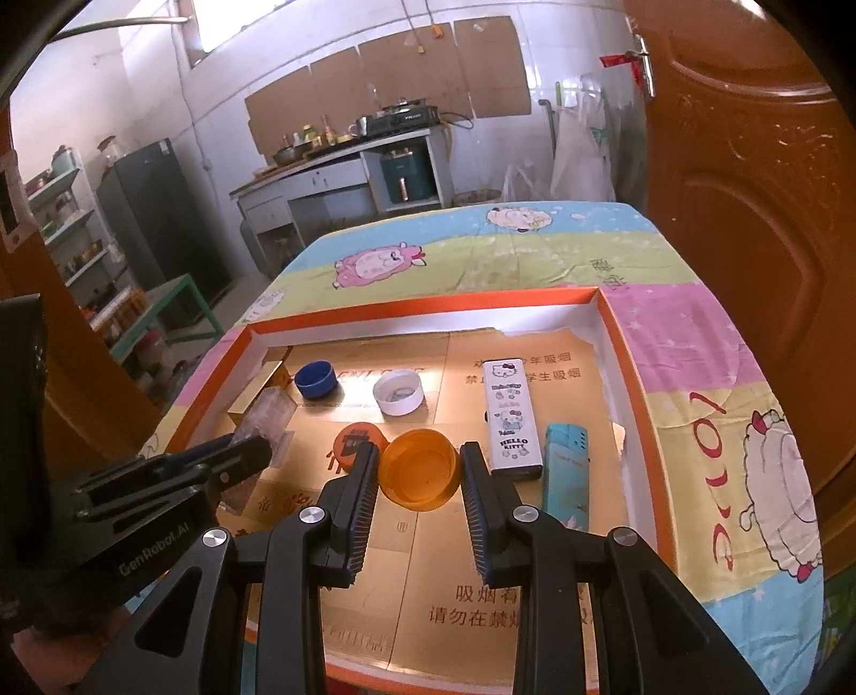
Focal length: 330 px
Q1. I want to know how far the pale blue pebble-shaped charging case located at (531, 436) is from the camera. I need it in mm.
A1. I can't see the pale blue pebble-shaped charging case here.

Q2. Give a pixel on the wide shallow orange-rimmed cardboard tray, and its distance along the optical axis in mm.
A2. (631, 384), 148 mm

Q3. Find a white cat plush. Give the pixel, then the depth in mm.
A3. I can't see the white cat plush here.

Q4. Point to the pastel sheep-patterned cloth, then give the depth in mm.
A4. (535, 257), 314 mm

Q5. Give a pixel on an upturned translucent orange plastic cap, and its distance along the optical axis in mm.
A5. (419, 470), 116 mm

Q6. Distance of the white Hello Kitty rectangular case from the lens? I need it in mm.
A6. Estimated at 165 mm.

